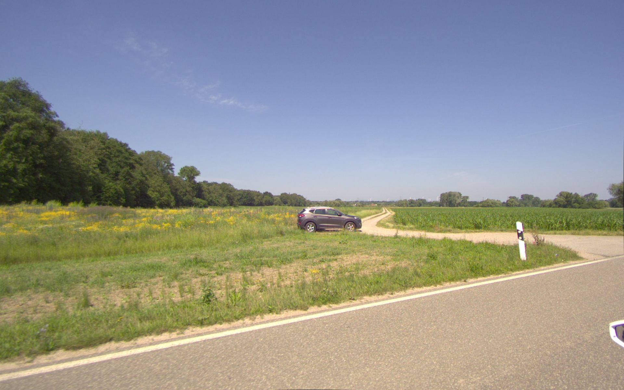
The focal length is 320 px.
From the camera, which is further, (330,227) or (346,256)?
(330,227)

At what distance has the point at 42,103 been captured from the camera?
61.0 meters

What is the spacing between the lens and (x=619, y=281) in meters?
6.05

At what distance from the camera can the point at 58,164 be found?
6789 centimetres

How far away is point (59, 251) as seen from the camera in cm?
1234

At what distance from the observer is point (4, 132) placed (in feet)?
174

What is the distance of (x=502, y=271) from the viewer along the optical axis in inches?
266

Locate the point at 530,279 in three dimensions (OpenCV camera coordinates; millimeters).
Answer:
(4167, 1525, 6163)

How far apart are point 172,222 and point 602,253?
765 inches

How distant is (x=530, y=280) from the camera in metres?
5.97

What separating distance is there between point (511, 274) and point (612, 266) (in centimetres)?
294

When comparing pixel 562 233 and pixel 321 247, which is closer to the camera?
pixel 321 247

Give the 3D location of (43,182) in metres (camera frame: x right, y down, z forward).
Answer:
(-52.10, -2.82, 61.49)

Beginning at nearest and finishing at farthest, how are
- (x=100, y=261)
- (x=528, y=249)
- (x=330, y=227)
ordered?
(x=528, y=249) < (x=100, y=261) < (x=330, y=227)

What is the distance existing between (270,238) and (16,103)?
68864 mm

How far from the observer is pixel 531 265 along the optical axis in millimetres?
7511

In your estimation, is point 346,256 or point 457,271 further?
point 346,256

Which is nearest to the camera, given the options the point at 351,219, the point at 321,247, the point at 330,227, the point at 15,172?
the point at 321,247

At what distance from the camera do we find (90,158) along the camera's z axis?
252ft

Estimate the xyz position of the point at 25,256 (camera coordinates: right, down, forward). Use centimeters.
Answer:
(-1062, 208, 1177)

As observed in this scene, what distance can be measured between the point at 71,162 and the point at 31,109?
1851 centimetres

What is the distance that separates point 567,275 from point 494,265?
1282 mm

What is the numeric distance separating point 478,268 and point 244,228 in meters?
13.3
